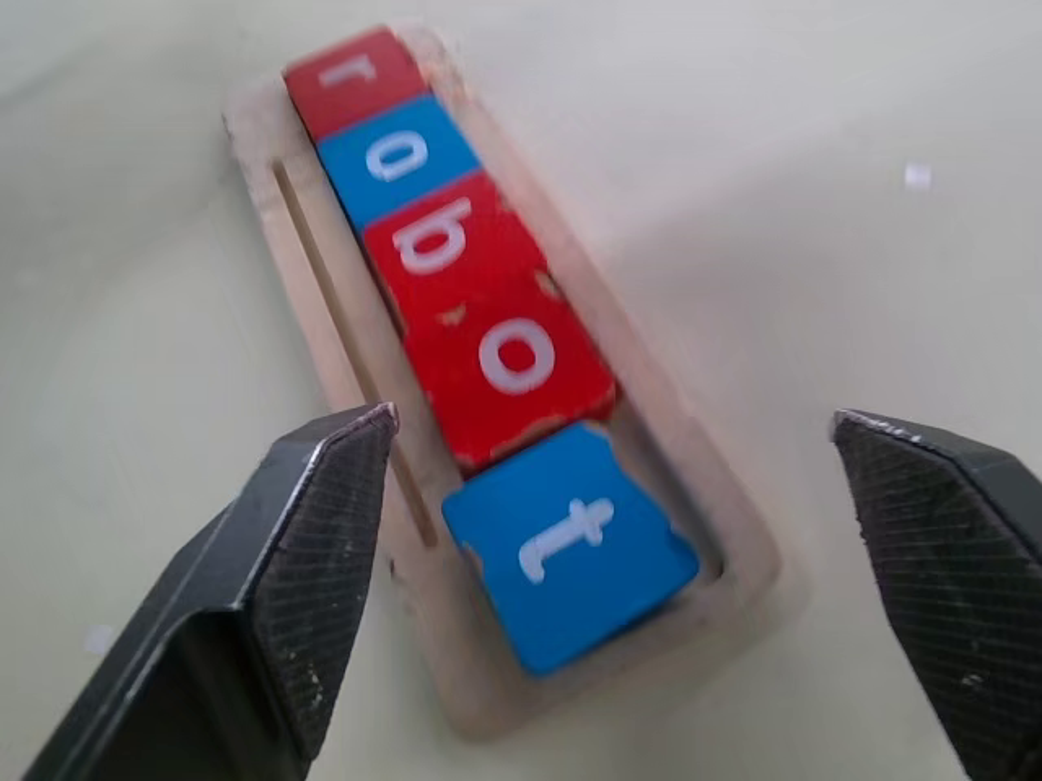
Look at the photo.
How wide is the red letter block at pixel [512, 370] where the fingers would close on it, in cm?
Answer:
Just about 3.1 centimetres.
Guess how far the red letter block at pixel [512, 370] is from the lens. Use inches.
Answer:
4.6 inches from the camera.
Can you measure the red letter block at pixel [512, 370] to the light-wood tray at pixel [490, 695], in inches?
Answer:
Close to 2.1 inches.
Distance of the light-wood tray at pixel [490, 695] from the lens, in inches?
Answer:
It's roughly 3.9 inches from the lens.
